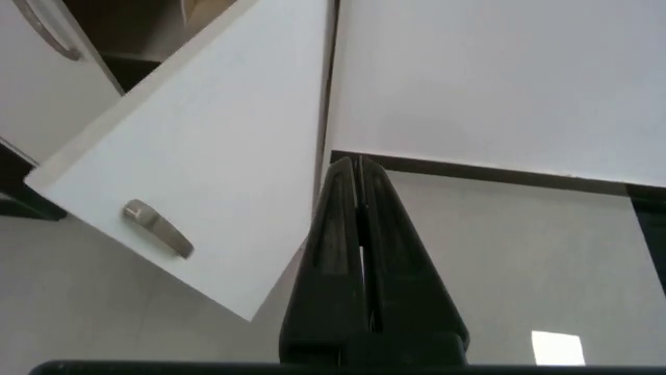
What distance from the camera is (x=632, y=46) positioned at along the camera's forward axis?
1.936 ft

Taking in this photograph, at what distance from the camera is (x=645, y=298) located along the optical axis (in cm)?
97.6

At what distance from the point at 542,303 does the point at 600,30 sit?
736mm

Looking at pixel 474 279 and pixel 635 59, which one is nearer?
pixel 635 59

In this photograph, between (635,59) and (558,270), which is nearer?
(635,59)

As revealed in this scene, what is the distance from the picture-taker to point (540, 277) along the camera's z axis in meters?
1.006

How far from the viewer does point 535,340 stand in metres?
0.923

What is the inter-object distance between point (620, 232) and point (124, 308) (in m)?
1.522

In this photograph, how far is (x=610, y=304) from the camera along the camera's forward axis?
3.176 feet

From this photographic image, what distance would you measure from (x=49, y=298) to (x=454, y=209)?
124.1cm

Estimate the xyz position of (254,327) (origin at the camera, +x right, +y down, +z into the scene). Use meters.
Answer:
(-0.209, 0.395, 0.957)

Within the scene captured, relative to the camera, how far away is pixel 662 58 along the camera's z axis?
0.602 m

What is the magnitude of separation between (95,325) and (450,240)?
1.064 m

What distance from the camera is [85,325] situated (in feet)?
3.164

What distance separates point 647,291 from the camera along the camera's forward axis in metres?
0.986

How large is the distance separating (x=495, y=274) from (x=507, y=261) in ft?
0.191

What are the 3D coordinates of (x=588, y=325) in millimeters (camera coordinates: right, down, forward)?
(723, 387, 943)

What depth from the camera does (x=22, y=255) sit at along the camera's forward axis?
105.0 centimetres

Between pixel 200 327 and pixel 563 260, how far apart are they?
1088mm

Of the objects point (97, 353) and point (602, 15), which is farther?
point (97, 353)

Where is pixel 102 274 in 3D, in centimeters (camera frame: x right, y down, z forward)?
(-68.3, 26.6, 103.1)
